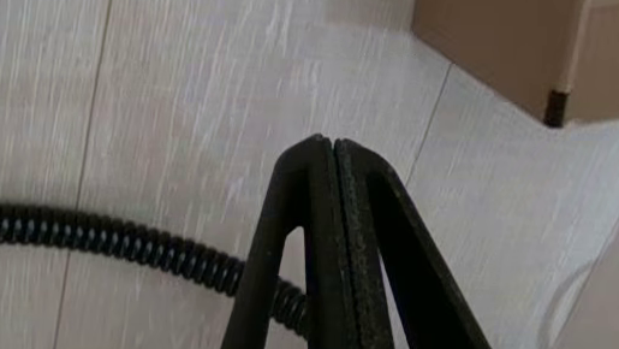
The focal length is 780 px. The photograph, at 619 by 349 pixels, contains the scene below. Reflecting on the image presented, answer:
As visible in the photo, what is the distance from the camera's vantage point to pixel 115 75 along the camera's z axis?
367 mm

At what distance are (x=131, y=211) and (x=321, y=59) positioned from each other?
128mm

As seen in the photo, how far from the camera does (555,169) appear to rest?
20.63 inches

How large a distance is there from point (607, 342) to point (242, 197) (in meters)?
0.38

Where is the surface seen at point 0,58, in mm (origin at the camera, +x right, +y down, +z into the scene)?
(-138, -52, 341)

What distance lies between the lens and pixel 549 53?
319mm

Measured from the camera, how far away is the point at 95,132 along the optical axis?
37.7 cm

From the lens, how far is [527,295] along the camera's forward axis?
575 millimetres

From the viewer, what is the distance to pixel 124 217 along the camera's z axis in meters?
0.41

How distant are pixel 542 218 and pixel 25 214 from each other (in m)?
0.34

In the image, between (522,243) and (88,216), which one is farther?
(522,243)

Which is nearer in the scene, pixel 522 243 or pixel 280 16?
pixel 280 16

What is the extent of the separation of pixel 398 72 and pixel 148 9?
0.15 meters

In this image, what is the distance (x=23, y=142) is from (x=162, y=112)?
2.71 inches

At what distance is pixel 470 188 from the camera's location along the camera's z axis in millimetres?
500

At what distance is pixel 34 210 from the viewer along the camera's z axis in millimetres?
366

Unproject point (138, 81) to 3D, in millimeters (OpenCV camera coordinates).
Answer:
(-83, -45, 374)

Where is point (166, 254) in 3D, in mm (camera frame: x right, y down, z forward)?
(-73, 40, 387)

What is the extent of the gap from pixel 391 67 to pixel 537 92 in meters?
0.12

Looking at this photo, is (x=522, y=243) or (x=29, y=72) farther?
(x=522, y=243)

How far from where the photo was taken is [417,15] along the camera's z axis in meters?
0.42
